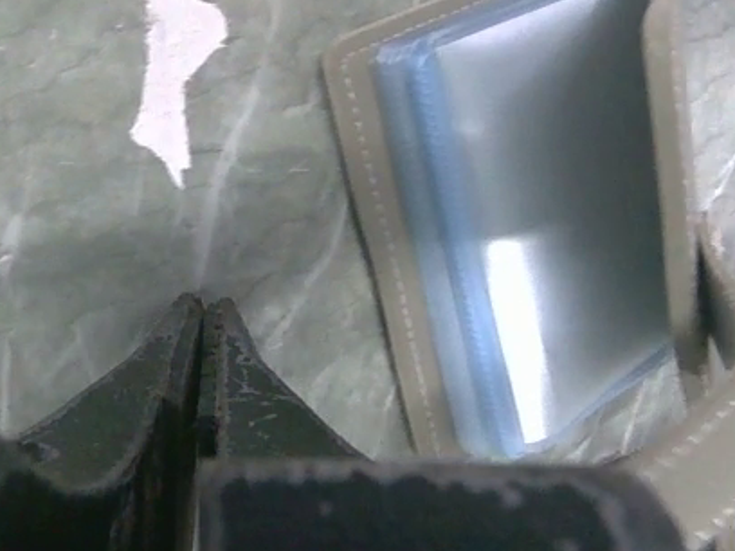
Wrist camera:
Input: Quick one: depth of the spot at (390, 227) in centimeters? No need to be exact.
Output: The spot at (390, 227) sits about 16 centimeters away.
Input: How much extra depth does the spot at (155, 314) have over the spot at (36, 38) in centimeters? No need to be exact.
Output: Something like 3 centimeters.
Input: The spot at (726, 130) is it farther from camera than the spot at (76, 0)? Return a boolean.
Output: True
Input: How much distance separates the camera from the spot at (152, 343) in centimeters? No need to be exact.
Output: Roughly 11 centimeters.
